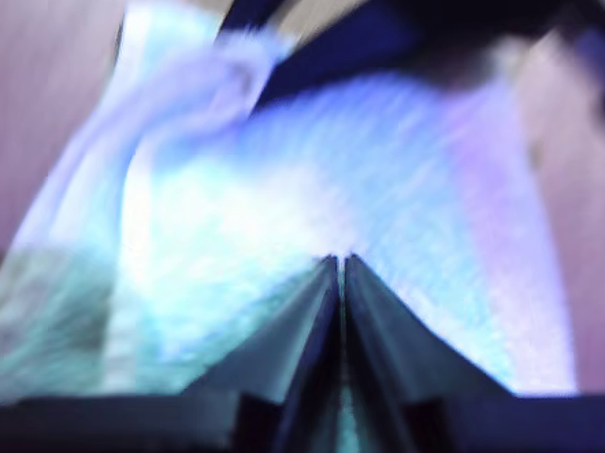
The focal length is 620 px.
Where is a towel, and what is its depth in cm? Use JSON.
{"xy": [181, 215], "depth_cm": 15.3}
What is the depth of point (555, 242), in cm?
19.3
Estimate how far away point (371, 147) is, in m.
0.180
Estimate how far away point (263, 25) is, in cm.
14.9
